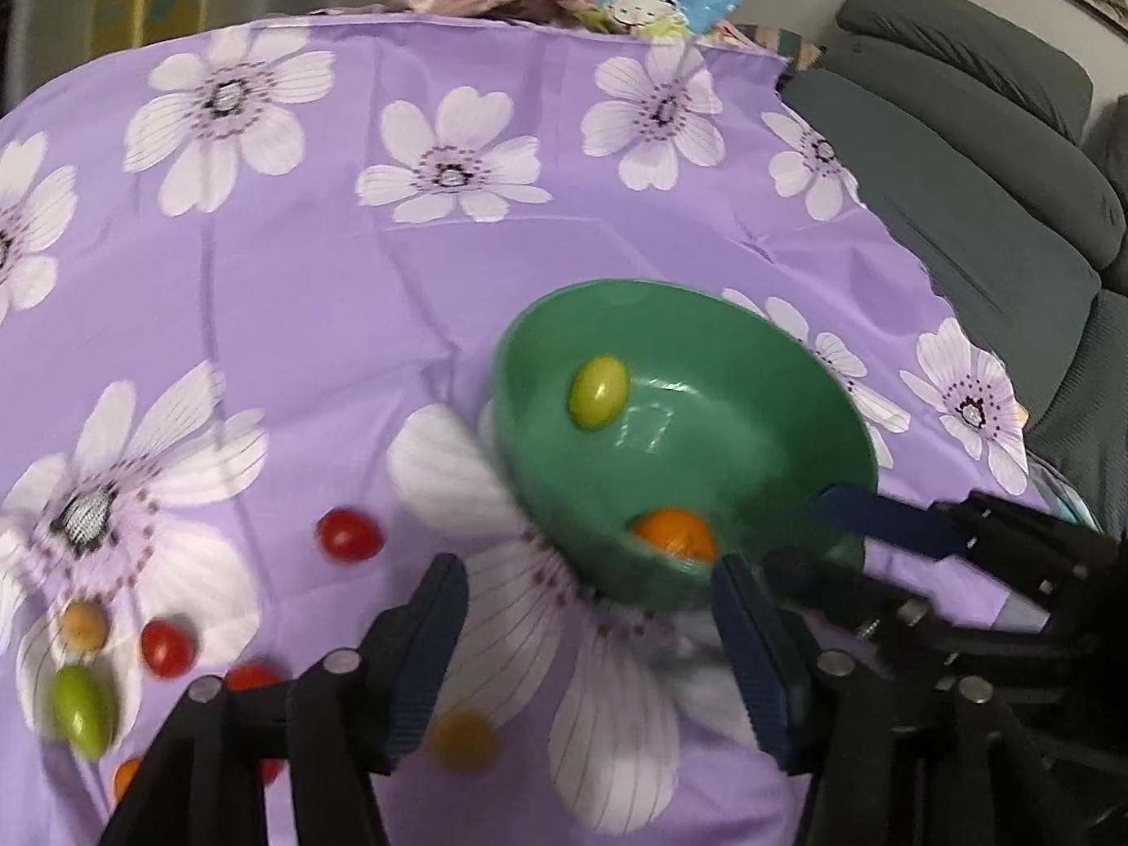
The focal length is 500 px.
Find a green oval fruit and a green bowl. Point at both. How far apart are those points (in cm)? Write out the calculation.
Green oval fruit: pixel (600, 387), depth ~ 30.4 cm
Green bowl: pixel (732, 428), depth ~ 33.8 cm
Difference across the image ~ 9.4 cm
Depth difference = 33.8 - 30.4 = 3.4 cm
Distance = sqrt(difference across the image**2 + depth difference**2) = sqrt(9.4**2 + 3.4**2) = 10.0 cm
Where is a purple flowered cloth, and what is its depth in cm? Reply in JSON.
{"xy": [237, 270], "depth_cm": 33.7}
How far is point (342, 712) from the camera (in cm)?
6.1
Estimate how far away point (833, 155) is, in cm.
64.5
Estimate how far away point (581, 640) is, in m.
0.19
